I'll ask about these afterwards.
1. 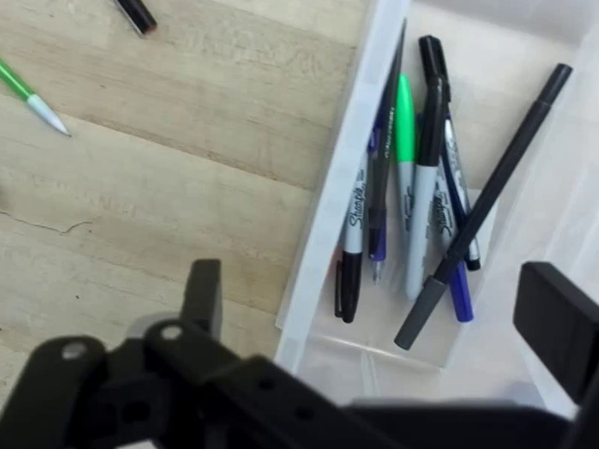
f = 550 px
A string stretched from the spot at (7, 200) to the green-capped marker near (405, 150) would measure 264 mm.
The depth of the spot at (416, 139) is 329 mm.
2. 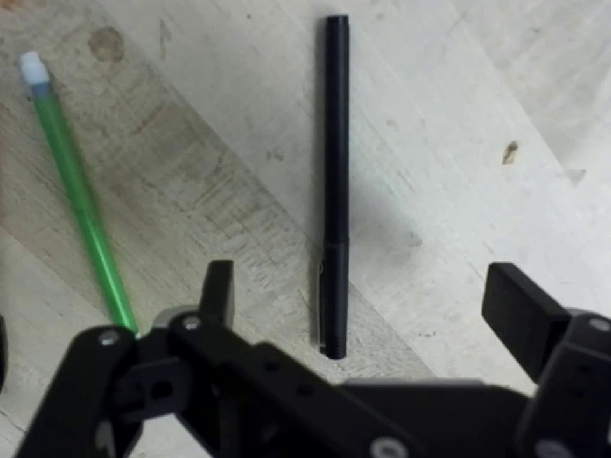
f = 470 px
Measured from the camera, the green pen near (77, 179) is 172 mm away.
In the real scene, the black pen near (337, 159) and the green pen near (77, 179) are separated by 98 mm, point to point.
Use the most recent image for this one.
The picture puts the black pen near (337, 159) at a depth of 172 mm.
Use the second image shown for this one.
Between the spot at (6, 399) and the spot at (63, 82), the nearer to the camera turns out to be the spot at (63, 82).
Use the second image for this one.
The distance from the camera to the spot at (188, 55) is 162 mm.
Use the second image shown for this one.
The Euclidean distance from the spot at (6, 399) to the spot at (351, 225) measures 183 mm.
